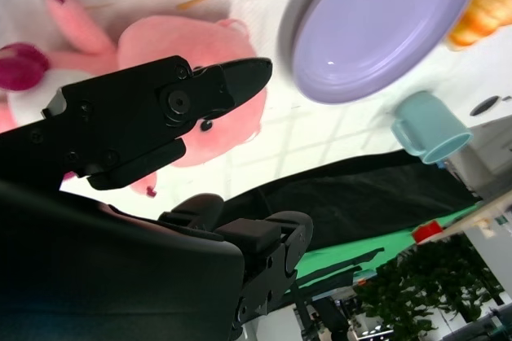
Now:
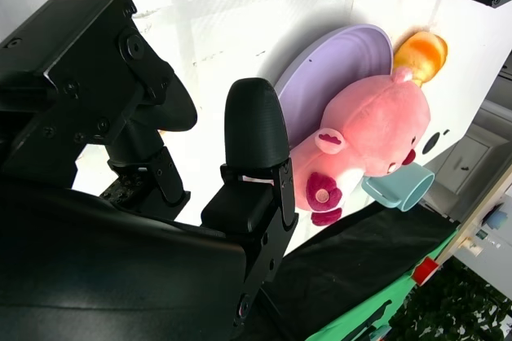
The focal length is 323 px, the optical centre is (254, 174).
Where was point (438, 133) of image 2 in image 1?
[496, 97]
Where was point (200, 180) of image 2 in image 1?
hidden
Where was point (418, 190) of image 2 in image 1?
[447, 147]
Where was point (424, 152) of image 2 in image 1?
[472, 114]
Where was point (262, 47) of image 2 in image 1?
out of view
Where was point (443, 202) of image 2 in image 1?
[475, 177]
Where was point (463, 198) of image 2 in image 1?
[498, 180]
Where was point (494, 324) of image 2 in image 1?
[476, 302]
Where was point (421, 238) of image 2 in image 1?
[436, 201]
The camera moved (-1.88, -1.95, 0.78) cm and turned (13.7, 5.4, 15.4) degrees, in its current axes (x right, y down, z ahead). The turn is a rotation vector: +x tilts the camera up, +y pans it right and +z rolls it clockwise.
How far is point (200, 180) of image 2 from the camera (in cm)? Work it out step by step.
Same point in image 1: hidden, so can't triangulate
Depth by eye ≈ 31.2 cm
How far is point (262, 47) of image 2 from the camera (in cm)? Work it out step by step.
Same point in image 1: out of view, so can't triangulate
Depth by eye ≈ 26.6 cm
